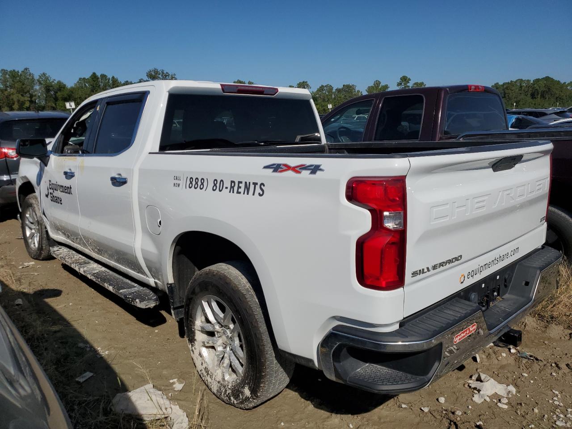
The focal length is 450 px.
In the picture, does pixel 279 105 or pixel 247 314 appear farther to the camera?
pixel 279 105

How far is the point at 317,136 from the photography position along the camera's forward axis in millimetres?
4418

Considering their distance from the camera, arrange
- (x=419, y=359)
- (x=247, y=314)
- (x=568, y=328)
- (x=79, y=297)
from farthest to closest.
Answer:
(x=79, y=297) → (x=568, y=328) → (x=247, y=314) → (x=419, y=359)

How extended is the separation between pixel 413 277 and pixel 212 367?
63.6 inches

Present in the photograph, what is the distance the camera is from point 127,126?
3.78 m

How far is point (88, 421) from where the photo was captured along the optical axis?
2672 mm

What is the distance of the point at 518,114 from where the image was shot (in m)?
20.6

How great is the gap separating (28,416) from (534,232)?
10.1 ft

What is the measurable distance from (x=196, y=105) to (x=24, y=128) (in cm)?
598

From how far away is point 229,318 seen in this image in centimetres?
277

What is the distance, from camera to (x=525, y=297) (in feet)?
9.41

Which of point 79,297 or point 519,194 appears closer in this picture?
point 519,194

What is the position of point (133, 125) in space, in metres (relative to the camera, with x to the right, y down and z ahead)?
(-1.26, -0.74, 3.69)

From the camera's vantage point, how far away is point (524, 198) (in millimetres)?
2787

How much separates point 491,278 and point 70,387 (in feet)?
9.49

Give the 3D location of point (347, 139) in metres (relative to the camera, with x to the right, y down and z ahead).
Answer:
(0.88, -1.06, 6.34)

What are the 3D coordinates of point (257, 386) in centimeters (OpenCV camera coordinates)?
(-16, 99, 257)

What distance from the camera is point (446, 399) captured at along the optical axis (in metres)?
2.91

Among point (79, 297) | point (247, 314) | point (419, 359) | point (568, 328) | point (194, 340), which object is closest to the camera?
point (419, 359)

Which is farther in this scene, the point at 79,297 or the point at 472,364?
the point at 79,297

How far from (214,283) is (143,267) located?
3.61 ft

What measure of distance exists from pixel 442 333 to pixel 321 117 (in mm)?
4893

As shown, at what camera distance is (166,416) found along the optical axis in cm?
274
